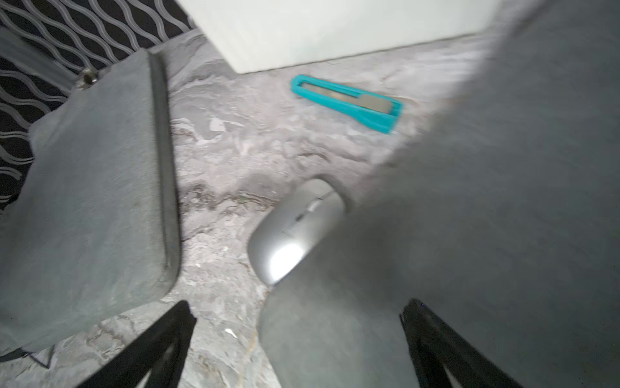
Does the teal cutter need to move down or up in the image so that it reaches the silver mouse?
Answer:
Down.
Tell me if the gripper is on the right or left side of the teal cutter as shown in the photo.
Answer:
Left.
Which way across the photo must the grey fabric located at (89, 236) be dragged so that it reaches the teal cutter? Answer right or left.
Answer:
Right.
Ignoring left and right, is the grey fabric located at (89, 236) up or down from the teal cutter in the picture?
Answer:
Down.
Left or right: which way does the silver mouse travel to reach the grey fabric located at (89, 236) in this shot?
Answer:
Left.
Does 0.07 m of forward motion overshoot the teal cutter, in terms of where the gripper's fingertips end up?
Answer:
No.
